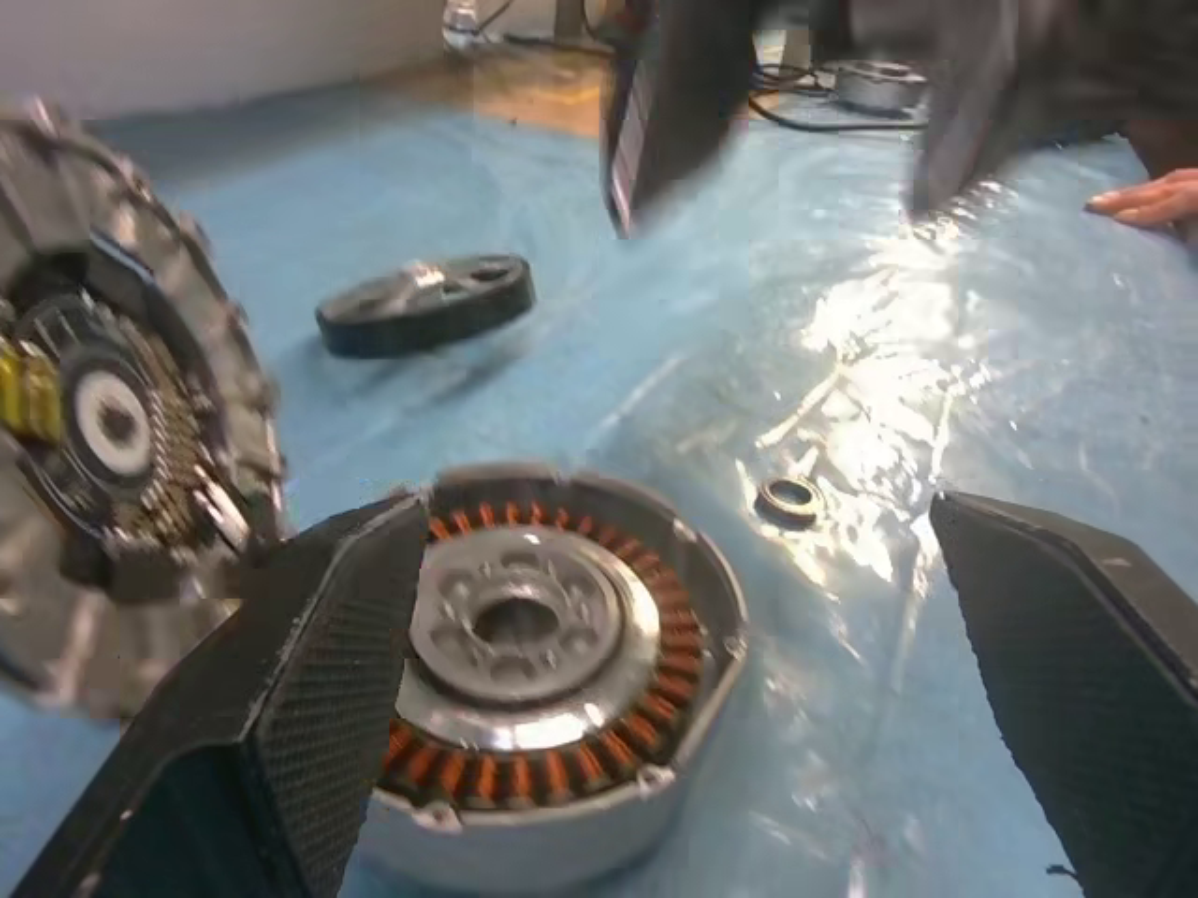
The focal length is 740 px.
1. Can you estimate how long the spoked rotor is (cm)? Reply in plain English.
Roughly 7.8 centimetres at its longest.
